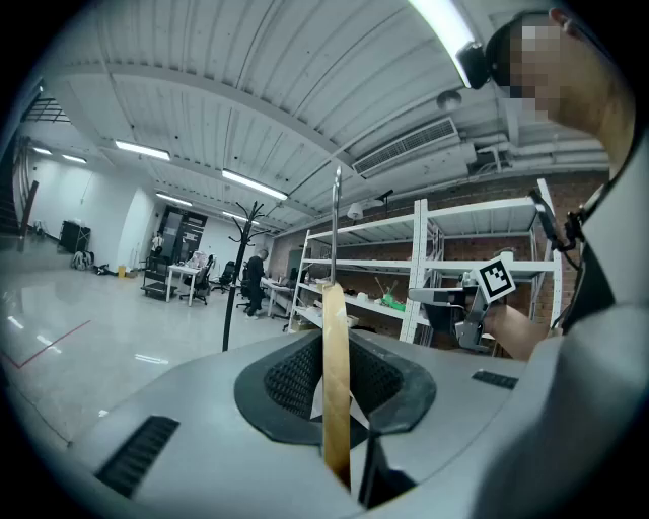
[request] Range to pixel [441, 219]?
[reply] 1.13 m
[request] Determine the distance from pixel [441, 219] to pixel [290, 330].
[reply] 2.71 m
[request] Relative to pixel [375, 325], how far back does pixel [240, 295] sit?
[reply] 2.85 m
